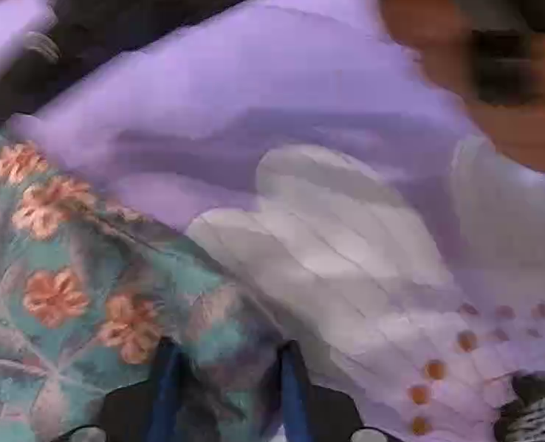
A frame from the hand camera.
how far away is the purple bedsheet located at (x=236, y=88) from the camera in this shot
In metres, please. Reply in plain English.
Roughly 0.184 m.

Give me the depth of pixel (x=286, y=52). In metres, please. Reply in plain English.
About 0.201 m.

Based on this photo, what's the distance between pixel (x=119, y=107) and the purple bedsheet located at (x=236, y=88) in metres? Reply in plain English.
I get 0.049 m.

